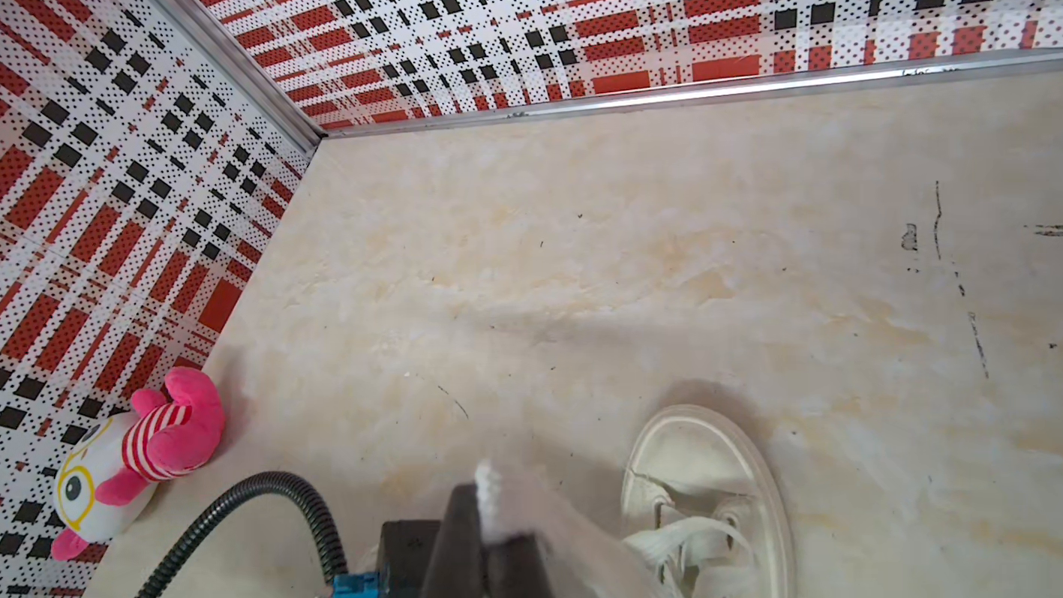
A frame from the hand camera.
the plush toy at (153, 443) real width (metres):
0.091
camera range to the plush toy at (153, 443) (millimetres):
500
